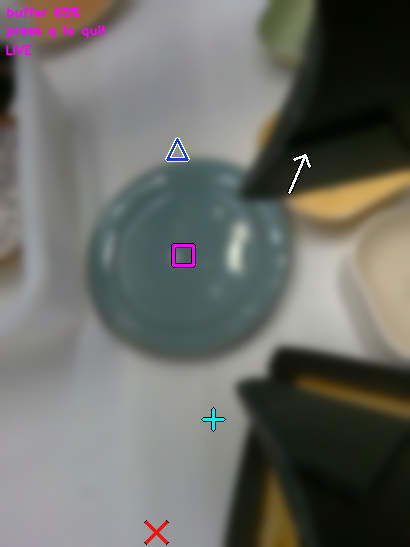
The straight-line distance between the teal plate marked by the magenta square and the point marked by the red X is 25.7 cm.
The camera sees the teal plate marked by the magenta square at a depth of 36.0 cm.
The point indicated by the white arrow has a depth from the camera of 9.5 cm.
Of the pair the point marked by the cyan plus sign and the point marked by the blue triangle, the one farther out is the point marked by the blue triangle.
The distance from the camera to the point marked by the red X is 29.1 cm.
